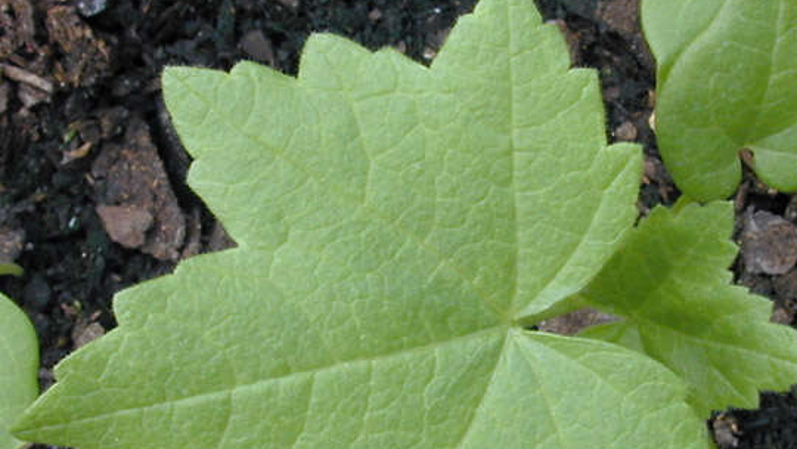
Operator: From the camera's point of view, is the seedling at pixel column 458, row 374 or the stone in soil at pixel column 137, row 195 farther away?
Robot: stone in soil
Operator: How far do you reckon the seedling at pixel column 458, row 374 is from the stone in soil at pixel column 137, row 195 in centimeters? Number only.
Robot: 5.5
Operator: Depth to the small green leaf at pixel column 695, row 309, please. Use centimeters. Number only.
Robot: 12.3
